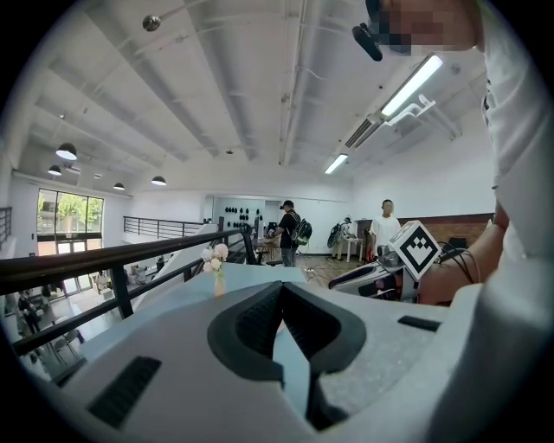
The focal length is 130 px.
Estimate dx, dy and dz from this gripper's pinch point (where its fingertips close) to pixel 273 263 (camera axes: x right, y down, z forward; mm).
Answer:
(-60, 555, 1630)

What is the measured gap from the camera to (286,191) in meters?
4.833

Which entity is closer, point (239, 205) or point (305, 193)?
point (305, 193)

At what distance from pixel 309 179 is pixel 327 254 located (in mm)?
2967

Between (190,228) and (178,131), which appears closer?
(178,131)

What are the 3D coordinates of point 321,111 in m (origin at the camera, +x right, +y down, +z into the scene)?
(0.906, -2.243, 2.169)

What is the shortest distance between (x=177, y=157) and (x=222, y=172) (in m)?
1.978

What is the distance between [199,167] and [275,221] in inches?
163.91

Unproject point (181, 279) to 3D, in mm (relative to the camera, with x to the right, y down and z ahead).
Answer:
(-2260, 1405, 2501)

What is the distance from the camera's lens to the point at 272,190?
190.39 inches

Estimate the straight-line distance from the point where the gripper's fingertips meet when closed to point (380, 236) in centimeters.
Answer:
223.0

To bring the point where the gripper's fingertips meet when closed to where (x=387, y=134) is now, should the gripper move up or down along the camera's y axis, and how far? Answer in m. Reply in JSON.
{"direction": "up", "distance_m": 1.674}

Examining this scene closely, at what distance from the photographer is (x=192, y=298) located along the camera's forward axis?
21.30 inches

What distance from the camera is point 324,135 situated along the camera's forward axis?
2.955 m

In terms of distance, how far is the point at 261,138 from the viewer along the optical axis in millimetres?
3546

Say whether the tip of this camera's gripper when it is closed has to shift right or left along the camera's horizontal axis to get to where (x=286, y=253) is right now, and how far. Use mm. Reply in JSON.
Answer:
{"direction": "right", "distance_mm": 158}

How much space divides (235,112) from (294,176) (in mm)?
3017

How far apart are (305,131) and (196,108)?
2.787 meters

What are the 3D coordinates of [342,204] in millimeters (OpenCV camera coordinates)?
(2542, -582, 4815)

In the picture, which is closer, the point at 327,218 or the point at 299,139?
the point at 299,139

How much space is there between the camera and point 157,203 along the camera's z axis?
4.658 m

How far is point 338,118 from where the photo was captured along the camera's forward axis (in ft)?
7.477

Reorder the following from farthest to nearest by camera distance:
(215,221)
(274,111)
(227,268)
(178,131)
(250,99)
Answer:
1. (215,221)
2. (178,131)
3. (274,111)
4. (250,99)
5. (227,268)

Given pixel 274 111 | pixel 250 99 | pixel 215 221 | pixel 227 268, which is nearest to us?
pixel 227 268

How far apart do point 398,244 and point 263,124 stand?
379.0cm

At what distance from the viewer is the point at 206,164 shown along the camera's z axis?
15.768ft

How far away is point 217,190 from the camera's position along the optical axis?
4.798 metres
